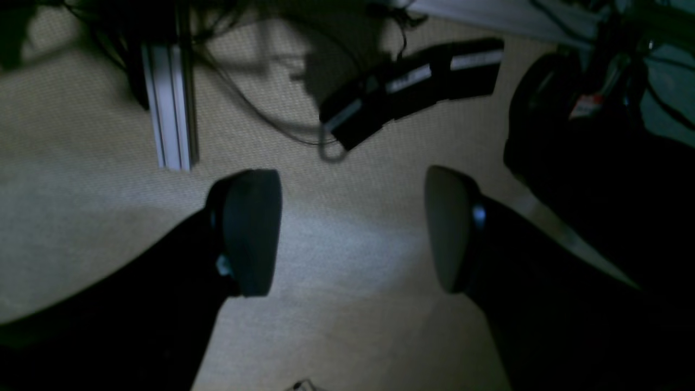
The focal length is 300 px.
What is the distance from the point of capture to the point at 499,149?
0.606m

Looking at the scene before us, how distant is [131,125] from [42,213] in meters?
0.260

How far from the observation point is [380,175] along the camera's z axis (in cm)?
60.1

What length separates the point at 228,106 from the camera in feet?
1.615

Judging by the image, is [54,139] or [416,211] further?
[416,211]

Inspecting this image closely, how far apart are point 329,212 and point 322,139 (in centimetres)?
16.2

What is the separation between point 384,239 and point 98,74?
594 millimetres

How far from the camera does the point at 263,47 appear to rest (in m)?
0.454

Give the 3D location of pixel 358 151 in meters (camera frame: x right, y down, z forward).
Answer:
(0.019, -0.084, 0.567)

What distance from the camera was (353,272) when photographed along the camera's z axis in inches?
28.98

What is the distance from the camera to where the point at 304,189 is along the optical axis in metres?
0.594

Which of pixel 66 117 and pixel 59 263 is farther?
pixel 59 263

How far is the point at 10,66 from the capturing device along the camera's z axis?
41.3 cm

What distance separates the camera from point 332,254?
69.4 cm

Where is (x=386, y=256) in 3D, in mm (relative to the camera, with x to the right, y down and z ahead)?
(95, 148, 723)

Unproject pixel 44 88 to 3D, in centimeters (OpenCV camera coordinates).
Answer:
(-45.1, -15.9, 43.5)

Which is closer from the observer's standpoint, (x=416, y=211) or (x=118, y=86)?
(x=118, y=86)

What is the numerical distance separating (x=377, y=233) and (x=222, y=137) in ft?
1.241

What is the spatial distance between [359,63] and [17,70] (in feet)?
1.638

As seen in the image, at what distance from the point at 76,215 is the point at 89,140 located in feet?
0.546

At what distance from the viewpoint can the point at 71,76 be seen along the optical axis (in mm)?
433
